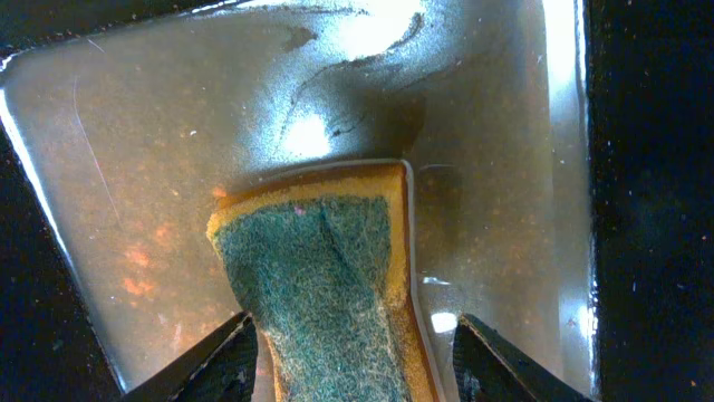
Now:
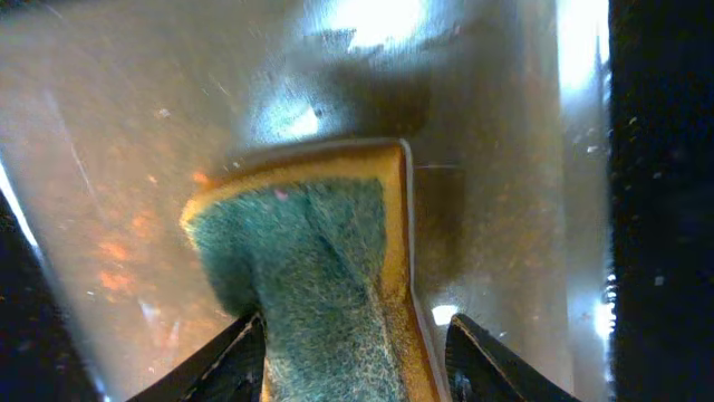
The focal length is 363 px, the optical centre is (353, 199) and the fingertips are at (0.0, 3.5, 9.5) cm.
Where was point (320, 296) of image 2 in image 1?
[332, 300]
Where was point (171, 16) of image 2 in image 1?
[197, 47]
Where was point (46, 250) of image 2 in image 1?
[76, 258]
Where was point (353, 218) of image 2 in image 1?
[362, 231]
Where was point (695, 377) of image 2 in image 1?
[666, 375]
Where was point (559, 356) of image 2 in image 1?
[552, 358]
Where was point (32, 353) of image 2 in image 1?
[64, 352]
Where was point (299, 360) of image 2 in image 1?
[313, 358]
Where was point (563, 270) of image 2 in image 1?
[552, 278]
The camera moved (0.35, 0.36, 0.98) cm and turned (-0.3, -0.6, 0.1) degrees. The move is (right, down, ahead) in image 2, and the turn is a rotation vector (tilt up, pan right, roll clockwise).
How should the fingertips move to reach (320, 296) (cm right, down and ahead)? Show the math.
Same point in image 1: (332, 300)
Lens distortion: small
Corrected for the turn = (332, 300) rotated by (0.3, 0.6, -0.1) degrees = (336, 298)
Shift in x = 336 - 320 = 16 px
Pixels from centre = 336 - 353 = -17 px
Depth = (focal length * move right - pixels from centre * move ahead) / shift = (363 * 0.35 - (-17) * 0.98) / 16 = (127.05 - (-16.66)) / 16 = 143.71 / 16 = 9.0 cm
Right of the camera = (x - centre x) * depth / focal length = (320 - 353) * 9.0 / 363 = -0.8 cm
Down from the camera = (y - centre y) * depth / focal length = (296 - 199) * 9.0 / 363 = 2.4 cm
Offset = (right, down, depth) - fingertips = (-0.8, 2.4, 9.0) - (0.0, 3.5, 9.5) = (-0.8, -1.1, -0.5) cm
Would the fingertips close on that exact spot? maybe
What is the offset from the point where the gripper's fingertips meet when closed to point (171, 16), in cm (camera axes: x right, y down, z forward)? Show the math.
Same point in image 1: (197, 47)
Lens distortion: small
Corrected for the turn = (197, 47) rotated by (0.3, 0.6, -0.1) degrees = (201, 46)
Shift in x = 201 - 171 = 30 px
Pixels from centre = 201 - 353 = -152 px
Depth = (focal length * move right - pixels from centre * move ahead) / shift = (363 * 0.35 - (-152) * 0.98) / 30 = (127.05 - (-148.96)) / 30 = 276.01 / 30 = 9.2 cm
Right of the camera = (x - centre x) * depth / focal length = (171 - 353) * 9.2 / 363 = -4.6 cm
Down from the camera = (y - centre y) * depth / focal length = (16 - 199) * 9.2 / 363 = -4.6 cm
Offset = (right, down, depth) - fingertips = (-4.6, -4.6, 9.2) - (0.0, 3.5, 9.5) = (-4.6, -8.1, -0.3) cm
Would the fingertips close on that exact spot? no
